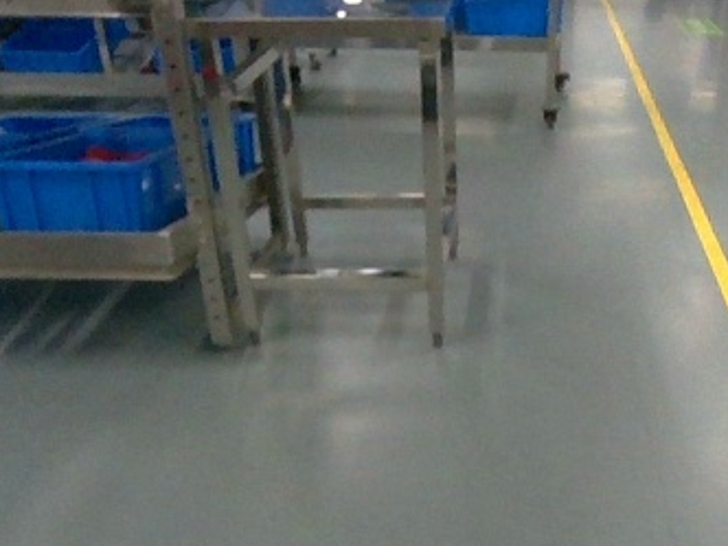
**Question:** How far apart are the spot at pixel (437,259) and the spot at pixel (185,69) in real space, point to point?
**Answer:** around 0.68 m

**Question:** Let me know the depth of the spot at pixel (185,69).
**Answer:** around 1.98 m

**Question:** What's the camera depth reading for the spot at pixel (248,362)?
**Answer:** around 2.20 m

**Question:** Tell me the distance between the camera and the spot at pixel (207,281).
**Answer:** around 2.17 m

